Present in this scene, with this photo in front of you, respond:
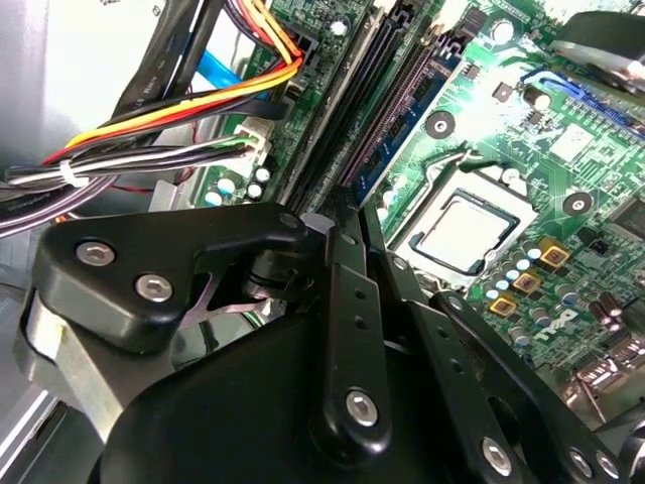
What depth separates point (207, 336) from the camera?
25.8 centimetres

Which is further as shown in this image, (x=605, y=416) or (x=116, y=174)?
(x=605, y=416)

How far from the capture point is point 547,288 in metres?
0.206

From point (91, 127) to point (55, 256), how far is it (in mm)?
153

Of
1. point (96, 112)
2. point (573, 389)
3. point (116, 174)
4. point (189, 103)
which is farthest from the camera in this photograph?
point (573, 389)

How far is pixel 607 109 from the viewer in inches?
5.65

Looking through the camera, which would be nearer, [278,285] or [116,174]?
[278,285]

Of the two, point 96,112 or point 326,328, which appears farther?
point 96,112

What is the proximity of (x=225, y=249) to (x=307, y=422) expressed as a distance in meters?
0.046

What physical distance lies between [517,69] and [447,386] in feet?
0.417

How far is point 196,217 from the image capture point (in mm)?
98

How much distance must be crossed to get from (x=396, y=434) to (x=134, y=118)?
109mm

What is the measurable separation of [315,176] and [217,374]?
11.9cm

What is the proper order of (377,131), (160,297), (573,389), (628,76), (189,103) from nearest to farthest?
1. (160,297)
2. (628,76)
3. (189,103)
4. (377,131)
5. (573,389)

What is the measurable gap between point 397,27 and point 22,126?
0.612 ft

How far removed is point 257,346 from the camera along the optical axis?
0.253 feet

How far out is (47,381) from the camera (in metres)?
0.081

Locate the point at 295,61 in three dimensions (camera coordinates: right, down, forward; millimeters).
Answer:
(-8, -58, 131)

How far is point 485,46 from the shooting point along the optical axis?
0.146 metres

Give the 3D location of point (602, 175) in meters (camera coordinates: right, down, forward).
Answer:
(0.121, -0.027, 0.170)

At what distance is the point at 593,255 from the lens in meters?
0.192

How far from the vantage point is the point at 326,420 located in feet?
0.205

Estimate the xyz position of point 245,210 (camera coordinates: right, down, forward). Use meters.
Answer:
(-0.021, -0.008, 0.112)
